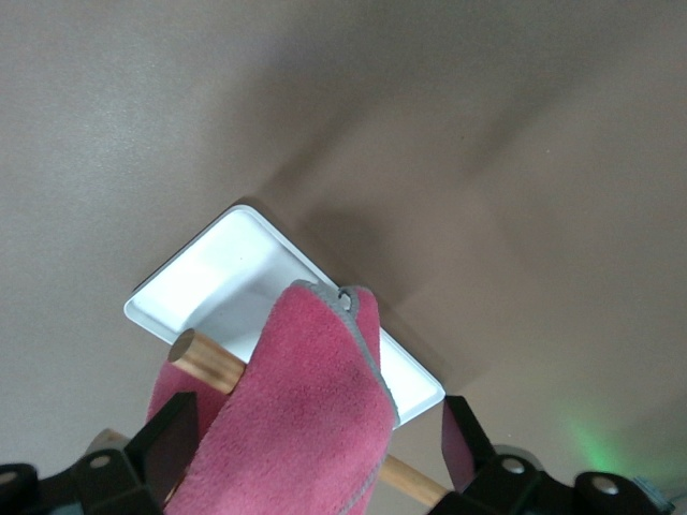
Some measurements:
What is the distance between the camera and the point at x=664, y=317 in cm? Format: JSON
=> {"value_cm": 35.9}
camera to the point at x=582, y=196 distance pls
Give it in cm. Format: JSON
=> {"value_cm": 27.6}
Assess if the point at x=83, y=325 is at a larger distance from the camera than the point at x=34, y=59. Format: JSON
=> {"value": true}
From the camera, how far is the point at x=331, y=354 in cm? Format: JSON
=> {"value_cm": 18.8}
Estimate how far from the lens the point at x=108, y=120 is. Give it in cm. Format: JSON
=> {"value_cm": 20.2}
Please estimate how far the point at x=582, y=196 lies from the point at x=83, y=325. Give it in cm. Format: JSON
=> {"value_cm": 33.6}
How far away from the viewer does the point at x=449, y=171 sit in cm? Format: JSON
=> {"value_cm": 24.9}
